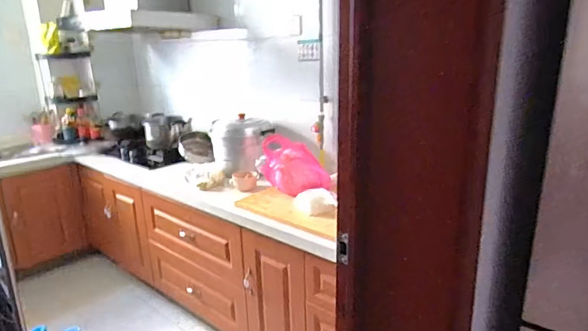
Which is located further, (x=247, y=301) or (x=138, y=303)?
(x=138, y=303)

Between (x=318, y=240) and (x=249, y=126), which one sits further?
(x=249, y=126)

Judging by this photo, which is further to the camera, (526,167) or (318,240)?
(318,240)

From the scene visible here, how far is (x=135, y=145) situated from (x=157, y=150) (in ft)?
0.828

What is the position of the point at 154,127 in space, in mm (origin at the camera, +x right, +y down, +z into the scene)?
(-748, -204, 2264)

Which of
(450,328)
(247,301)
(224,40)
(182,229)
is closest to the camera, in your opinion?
(450,328)

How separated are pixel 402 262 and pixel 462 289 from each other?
0.115 meters

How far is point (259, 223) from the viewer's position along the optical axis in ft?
5.103

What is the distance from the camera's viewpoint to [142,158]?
247.2cm

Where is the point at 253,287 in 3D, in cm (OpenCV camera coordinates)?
(-16.0, 48.0, 166.5)

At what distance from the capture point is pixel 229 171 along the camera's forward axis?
1.972 metres

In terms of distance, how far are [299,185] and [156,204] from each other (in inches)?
32.17

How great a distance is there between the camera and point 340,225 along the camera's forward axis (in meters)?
0.859

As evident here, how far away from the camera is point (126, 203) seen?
7.397ft

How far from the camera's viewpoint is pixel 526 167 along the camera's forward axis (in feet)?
2.677

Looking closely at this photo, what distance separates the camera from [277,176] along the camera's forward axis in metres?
1.638

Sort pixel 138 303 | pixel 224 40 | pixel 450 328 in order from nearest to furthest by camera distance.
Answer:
pixel 450 328 < pixel 138 303 < pixel 224 40

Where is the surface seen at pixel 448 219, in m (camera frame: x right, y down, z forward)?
(0.277, 0.097, 0.759)

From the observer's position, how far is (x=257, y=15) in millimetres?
2313

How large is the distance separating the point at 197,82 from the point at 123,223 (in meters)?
0.903

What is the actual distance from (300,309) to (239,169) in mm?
722

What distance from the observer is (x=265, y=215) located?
157.6 cm

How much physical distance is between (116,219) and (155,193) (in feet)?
1.382
